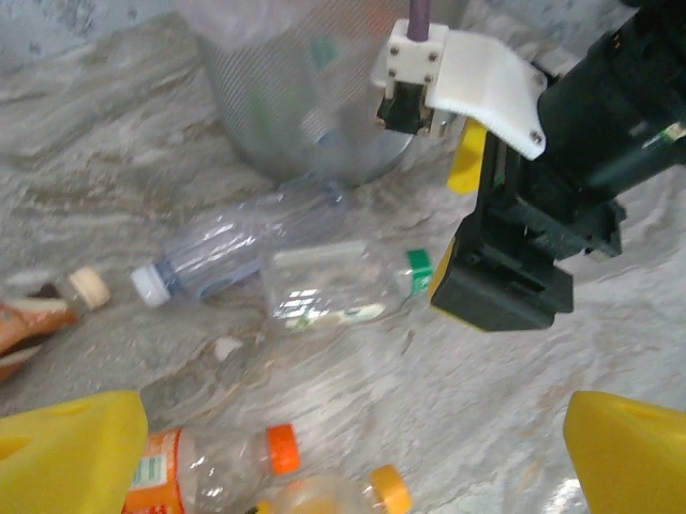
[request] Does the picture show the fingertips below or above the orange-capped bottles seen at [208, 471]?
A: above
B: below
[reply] A
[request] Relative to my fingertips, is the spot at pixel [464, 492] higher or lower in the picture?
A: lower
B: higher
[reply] A
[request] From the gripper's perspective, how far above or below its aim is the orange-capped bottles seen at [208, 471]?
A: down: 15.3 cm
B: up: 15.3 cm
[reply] A
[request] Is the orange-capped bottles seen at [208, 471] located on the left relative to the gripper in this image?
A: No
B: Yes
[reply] B
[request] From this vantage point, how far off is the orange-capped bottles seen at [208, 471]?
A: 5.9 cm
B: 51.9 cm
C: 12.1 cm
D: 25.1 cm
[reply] D
